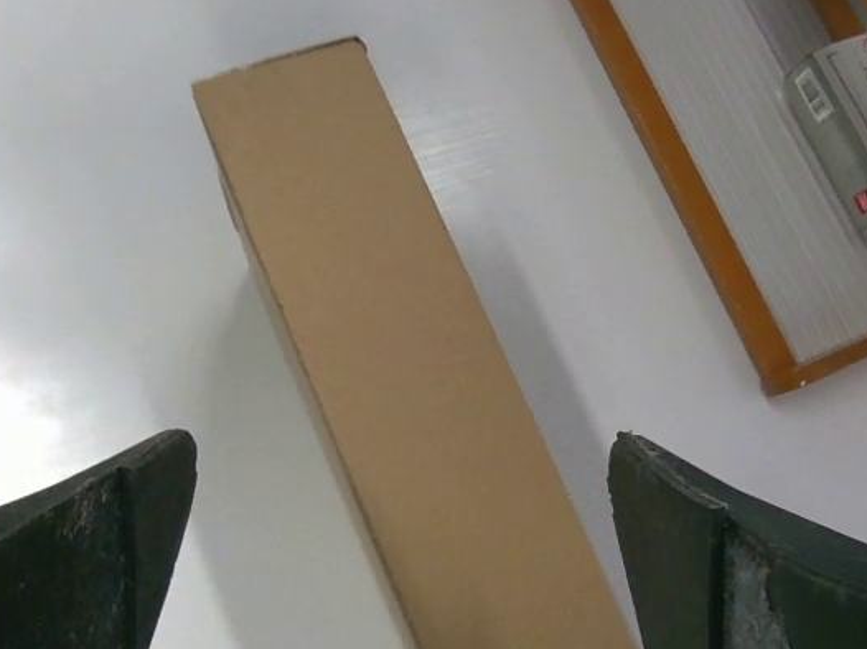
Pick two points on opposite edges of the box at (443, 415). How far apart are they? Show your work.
True size ≈ 6.1 cm
Edges: (339, 459), (518, 384)
Size in pixels = √((518 − 339)² + (459 − 384)²) = 194 px
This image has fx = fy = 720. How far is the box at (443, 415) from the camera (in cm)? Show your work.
Depth = focal length × true size / size in pixels = 720 × 6.1 / 194 = 22.6 cm
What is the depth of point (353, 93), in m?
0.24
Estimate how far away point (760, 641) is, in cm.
8.2
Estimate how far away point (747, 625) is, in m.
0.09
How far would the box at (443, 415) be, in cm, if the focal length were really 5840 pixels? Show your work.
Depth = focal length × true size / size in pixels = 5840 × 6.1 / 194 = 183.6 cm
